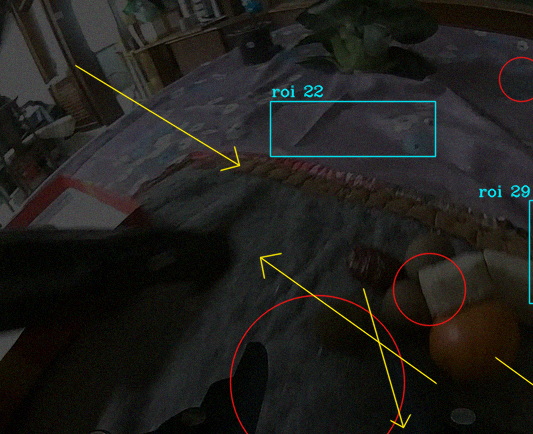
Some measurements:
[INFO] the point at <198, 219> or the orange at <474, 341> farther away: The point at <198, 219>
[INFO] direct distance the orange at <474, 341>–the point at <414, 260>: 0.05m
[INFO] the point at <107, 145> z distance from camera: 0.46m
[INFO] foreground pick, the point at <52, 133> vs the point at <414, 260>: The point at <414, 260>
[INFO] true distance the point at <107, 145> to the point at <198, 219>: 0.32m
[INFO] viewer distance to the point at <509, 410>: 0.09m
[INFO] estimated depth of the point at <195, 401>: 0.13m
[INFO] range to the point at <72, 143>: 3.56m
